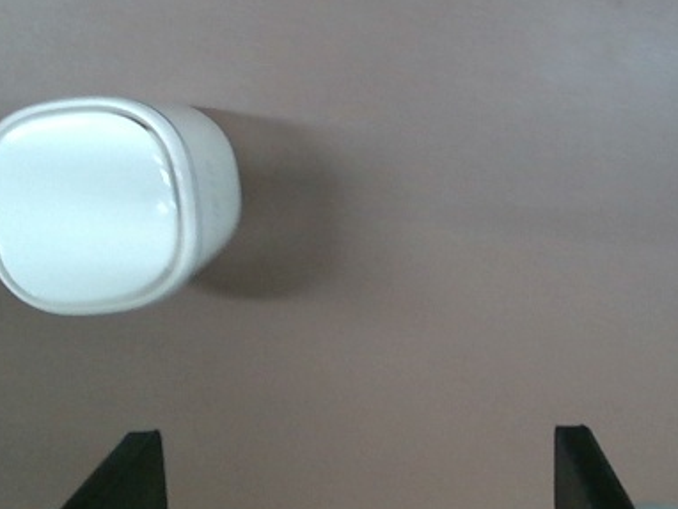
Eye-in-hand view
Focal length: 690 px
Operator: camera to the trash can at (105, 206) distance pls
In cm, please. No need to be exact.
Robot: 41 centimetres.
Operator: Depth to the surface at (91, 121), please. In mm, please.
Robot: 402 millimetres.
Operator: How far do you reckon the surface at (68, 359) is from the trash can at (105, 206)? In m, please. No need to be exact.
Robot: 0.22 metres.
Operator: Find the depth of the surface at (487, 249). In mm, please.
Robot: 519 millimetres.
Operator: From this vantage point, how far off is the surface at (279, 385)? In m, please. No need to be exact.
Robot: 0.57 metres.
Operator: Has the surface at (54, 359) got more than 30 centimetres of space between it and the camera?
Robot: Yep.
